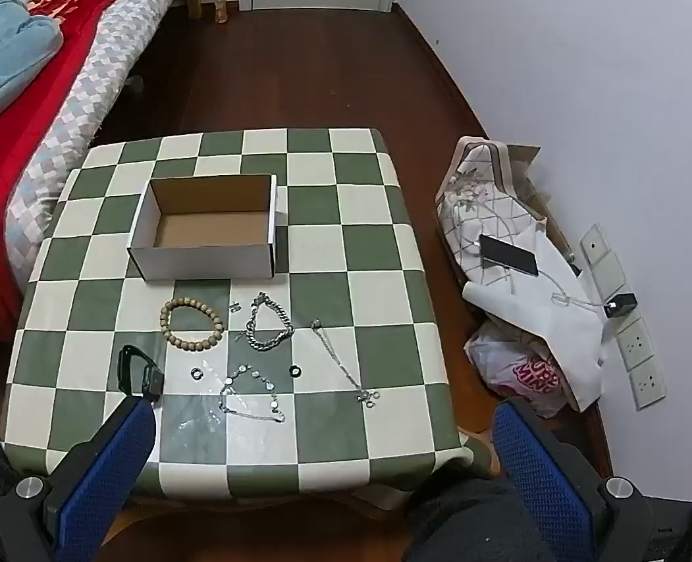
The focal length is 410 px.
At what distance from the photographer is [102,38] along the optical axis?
0.836m

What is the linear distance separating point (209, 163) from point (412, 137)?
983 mm

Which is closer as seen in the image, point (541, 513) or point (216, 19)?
point (541, 513)

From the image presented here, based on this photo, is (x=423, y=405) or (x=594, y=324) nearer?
(x=423, y=405)

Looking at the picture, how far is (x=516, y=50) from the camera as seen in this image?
1047mm

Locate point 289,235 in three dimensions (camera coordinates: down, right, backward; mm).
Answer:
(-62, -77, -549)

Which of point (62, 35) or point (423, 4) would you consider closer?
point (62, 35)

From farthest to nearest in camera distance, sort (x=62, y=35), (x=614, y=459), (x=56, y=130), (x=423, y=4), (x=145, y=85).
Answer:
(x=423, y=4)
(x=145, y=85)
(x=62, y=35)
(x=614, y=459)
(x=56, y=130)

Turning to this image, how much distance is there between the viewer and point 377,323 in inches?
19.35

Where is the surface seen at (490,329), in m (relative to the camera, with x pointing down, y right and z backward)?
(0.111, 0.334, -0.896)

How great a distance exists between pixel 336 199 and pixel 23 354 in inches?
19.72

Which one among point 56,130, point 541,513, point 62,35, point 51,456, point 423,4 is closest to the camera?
point 541,513

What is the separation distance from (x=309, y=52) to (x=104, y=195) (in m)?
1.515

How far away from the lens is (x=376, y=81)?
161.0 centimetres

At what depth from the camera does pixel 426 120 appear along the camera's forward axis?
1.491 meters

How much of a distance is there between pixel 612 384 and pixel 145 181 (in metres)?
1.045

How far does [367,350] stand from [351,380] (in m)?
0.043

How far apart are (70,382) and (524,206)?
41.54 inches

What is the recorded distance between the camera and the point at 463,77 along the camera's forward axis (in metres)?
1.457

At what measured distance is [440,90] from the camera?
64.70 inches

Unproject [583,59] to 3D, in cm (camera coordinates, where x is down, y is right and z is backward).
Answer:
(-54.5, 59.6, -76.9)

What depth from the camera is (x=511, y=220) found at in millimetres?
962

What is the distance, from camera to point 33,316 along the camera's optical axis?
43.4 centimetres
